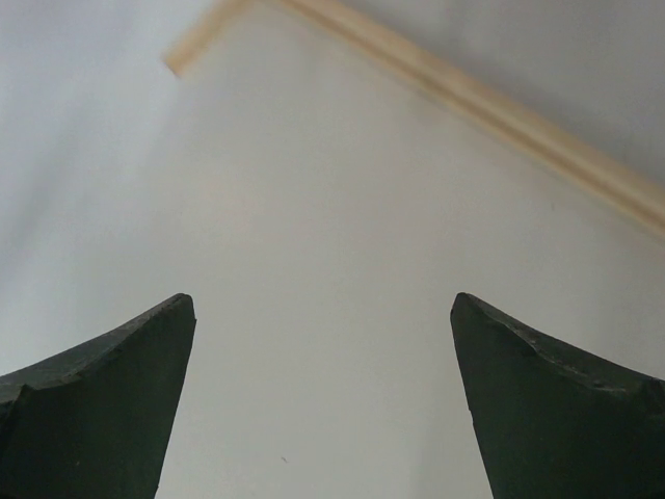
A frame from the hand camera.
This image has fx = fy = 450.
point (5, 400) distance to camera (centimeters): 6.4
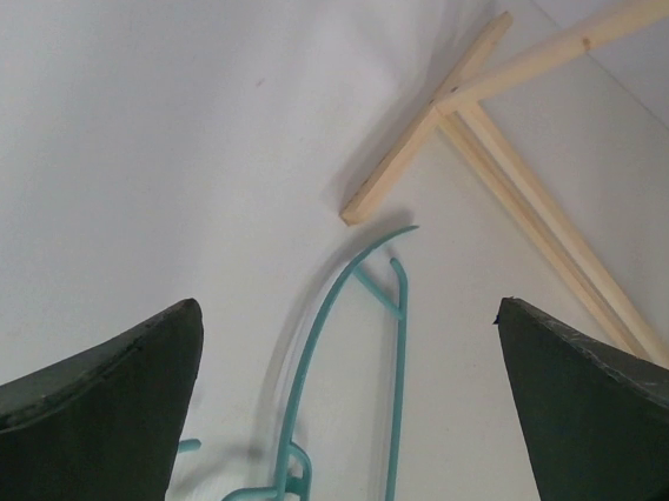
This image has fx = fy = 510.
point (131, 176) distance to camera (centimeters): 31.6
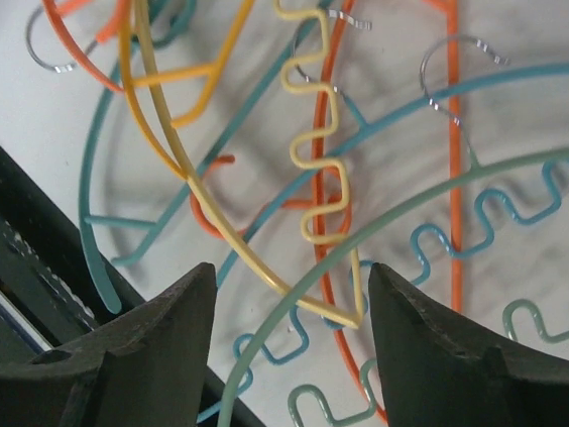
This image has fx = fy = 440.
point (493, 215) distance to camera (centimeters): 29.2
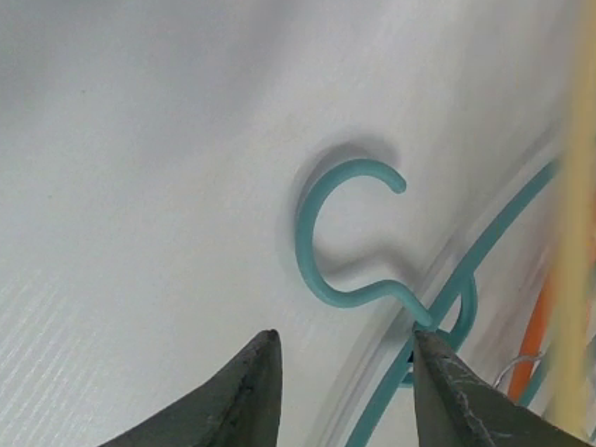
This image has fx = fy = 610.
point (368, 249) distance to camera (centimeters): 25.2
